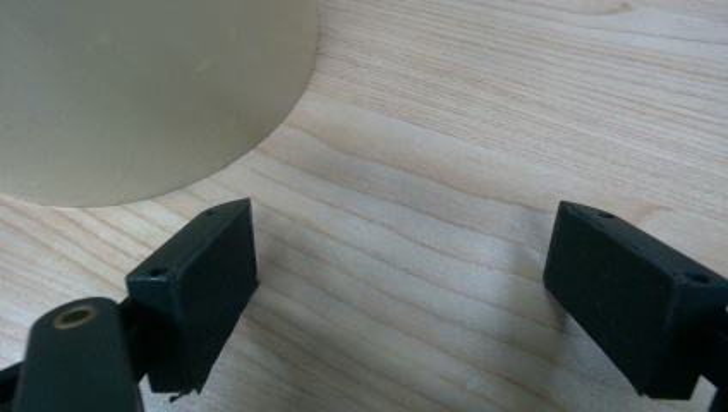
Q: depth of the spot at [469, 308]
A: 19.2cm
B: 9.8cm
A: B
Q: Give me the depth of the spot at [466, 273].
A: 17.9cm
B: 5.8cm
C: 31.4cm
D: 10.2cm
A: D
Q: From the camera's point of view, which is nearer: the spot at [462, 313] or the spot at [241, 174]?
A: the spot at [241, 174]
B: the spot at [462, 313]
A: B
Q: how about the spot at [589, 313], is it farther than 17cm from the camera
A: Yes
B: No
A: B
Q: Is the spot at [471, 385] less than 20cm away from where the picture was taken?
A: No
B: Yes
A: B
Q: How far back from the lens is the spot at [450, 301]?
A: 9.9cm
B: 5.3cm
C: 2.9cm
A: A
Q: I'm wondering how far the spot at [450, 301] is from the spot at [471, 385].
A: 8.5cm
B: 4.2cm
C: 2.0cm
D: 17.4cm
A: C
